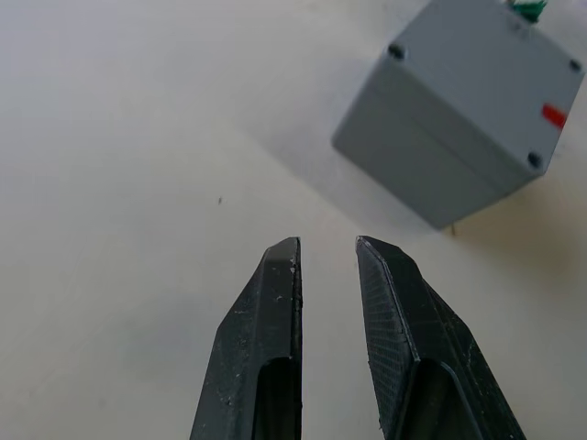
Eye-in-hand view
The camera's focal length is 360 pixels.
(1) Tell me how far into the scene the surface at (481, 144) sits, measured from the camera.
Solution: 13.2 centimetres
(2) Tell me how far into the scene the surface at (526, 147) sits, measured from the camera.
Solution: 13.1 centimetres
(3) Tell me how far into the scene the surface at (240, 158) sits, measured from the camera.
Solution: 16.1 centimetres
(4) Tell me how far into the scene the surface at (461, 90) sits, measured from the camera.
Solution: 13.2 centimetres
